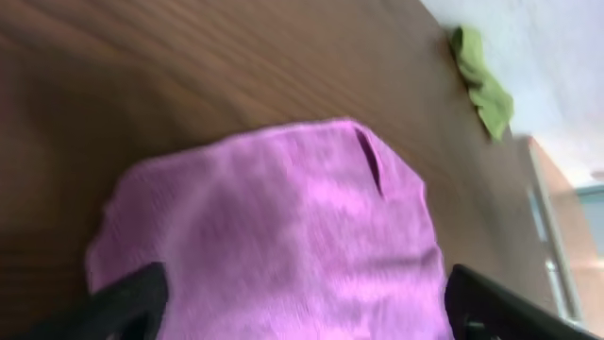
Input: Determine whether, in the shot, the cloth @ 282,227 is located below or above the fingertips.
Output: In the shot, the cloth @ 282,227 is above the fingertips.
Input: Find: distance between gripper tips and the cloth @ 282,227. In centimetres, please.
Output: About 9.7 centimetres from the cloth @ 282,227.
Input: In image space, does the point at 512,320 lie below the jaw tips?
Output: Yes.
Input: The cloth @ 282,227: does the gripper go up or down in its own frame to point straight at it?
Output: It's down in the gripper's frame.
